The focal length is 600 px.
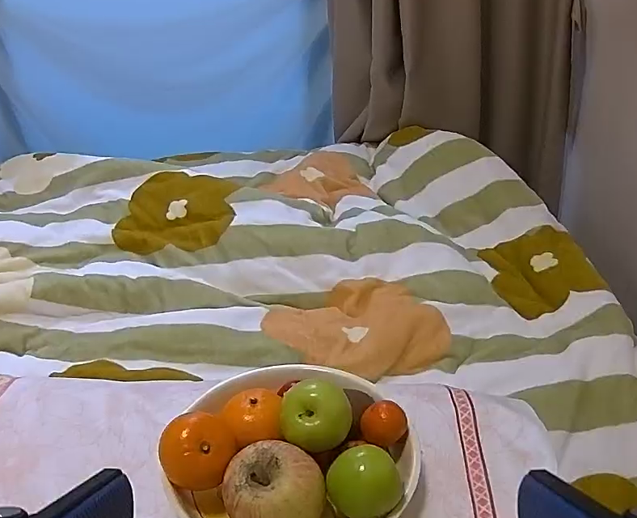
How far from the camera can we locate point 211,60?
156.7cm

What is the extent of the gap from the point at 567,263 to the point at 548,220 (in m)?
0.158

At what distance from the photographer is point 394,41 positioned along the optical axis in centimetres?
128.7

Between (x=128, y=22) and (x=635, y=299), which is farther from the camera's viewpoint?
(x=128, y=22)

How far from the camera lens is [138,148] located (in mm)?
1654

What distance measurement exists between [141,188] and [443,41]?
744 mm

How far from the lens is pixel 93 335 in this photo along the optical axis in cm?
91.7

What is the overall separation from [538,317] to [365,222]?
0.351 meters

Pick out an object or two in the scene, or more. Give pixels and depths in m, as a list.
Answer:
- pale flowered cloth [52,448]: 0.484 m

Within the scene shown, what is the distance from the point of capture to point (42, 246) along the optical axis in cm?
111.5

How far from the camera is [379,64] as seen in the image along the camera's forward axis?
1308mm

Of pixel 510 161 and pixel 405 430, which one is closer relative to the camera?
pixel 405 430

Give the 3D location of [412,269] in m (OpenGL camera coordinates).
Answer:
(0.155, -0.015, -0.991)

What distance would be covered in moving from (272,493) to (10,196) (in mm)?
1236

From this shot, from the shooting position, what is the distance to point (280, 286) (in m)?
0.986

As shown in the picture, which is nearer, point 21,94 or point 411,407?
point 411,407

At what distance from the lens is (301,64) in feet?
5.253

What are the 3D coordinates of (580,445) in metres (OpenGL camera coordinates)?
(0.325, -0.223, -0.674)
